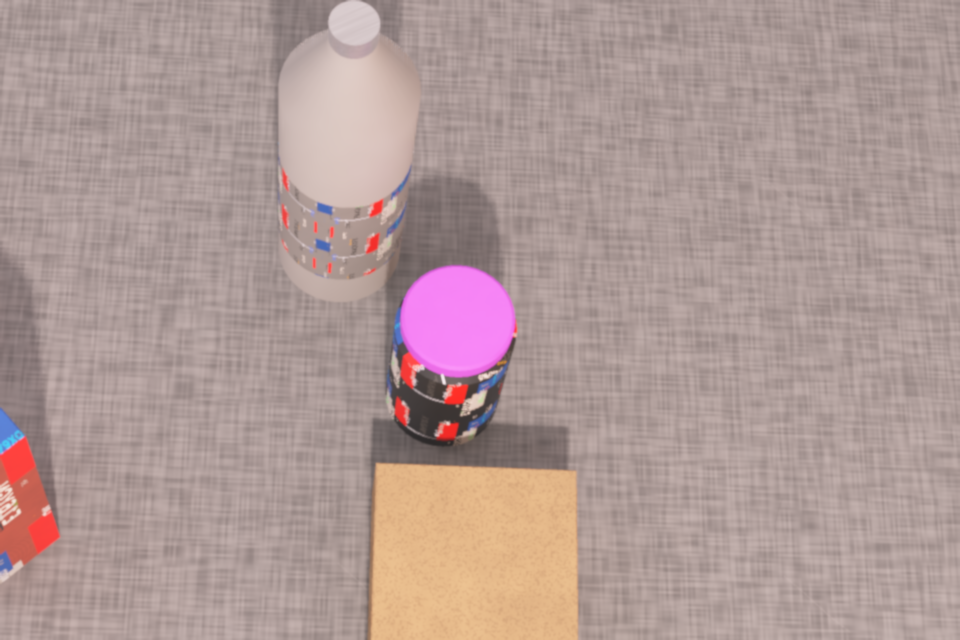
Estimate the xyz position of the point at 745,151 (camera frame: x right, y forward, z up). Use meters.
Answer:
(0.200, 1.525, 0.127)

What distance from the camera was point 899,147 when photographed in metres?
1.539

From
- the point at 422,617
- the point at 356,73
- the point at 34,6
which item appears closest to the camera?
the point at 356,73

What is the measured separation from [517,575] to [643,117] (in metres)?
0.396

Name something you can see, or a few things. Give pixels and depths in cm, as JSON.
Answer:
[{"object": "jar", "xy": [450, 355], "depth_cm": 128.2}]

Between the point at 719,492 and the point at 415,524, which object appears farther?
the point at 719,492

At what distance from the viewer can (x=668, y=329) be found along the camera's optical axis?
146.3 centimetres

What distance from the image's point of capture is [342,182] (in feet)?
4.171

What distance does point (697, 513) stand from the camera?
1.411m

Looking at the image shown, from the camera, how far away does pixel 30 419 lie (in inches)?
54.81

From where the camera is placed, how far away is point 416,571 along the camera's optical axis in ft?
4.295

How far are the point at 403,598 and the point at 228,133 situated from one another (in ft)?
1.289

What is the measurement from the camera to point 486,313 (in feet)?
4.249

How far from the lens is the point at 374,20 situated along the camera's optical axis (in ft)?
3.871

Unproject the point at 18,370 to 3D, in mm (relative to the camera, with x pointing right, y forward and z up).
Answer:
(-320, 1405, -35)

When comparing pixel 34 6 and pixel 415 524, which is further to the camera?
pixel 34 6

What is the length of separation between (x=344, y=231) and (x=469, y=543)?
0.725ft

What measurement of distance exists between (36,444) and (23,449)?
20.2cm
